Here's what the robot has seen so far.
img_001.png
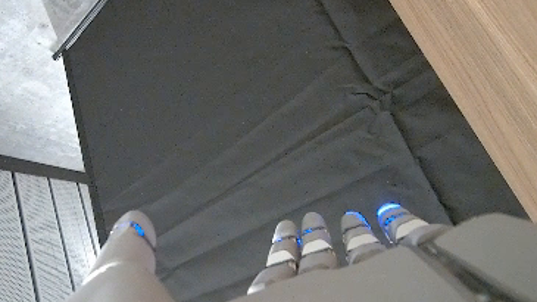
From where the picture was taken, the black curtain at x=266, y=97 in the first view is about 28.5 inches away.
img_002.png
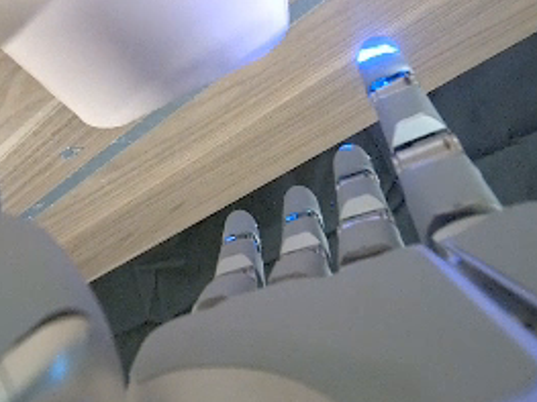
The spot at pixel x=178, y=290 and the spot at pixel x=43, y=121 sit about 18.3 inches from each other.
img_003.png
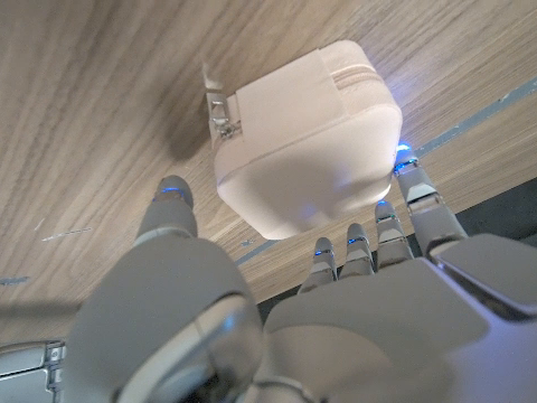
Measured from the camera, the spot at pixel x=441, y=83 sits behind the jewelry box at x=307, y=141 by 2.2 inches.
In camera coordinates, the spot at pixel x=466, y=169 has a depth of 11.0 inches.
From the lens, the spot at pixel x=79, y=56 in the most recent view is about 4.4 inches away.
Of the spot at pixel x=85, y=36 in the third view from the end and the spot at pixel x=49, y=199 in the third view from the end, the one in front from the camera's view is the spot at pixel x=85, y=36 in the third view from the end.
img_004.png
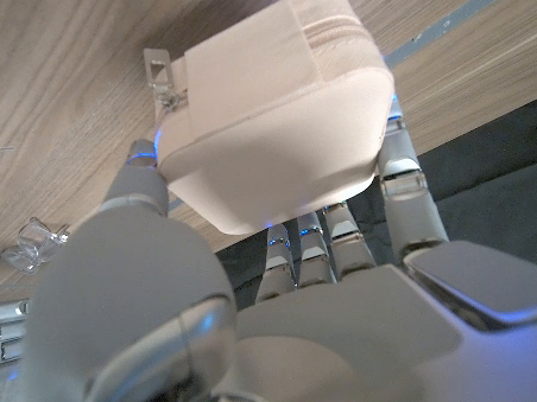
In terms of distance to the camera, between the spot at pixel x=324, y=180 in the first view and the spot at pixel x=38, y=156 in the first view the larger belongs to the spot at pixel x=38, y=156 in the first view.
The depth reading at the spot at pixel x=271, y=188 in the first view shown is 27.0 inches.
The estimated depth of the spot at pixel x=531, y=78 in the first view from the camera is 13.2 inches.
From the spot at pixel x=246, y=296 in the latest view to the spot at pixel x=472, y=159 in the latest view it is 20.9 inches.
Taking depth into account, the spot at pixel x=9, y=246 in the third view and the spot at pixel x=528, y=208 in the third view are 27.3 inches apart.
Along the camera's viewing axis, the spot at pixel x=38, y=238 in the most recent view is 12.5 inches out.
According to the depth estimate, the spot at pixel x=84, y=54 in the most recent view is 6.3 inches from the camera.
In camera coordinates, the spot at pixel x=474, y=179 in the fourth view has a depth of 20.3 inches.
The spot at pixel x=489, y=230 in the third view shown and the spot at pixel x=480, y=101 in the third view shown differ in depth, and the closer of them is the spot at pixel x=480, y=101 in the third view shown.
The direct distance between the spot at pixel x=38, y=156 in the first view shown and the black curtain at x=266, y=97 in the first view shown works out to 56.1 inches.
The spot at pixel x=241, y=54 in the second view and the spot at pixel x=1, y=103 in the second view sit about 5.4 inches from each other.
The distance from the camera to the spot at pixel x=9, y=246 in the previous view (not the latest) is 8.0 inches.
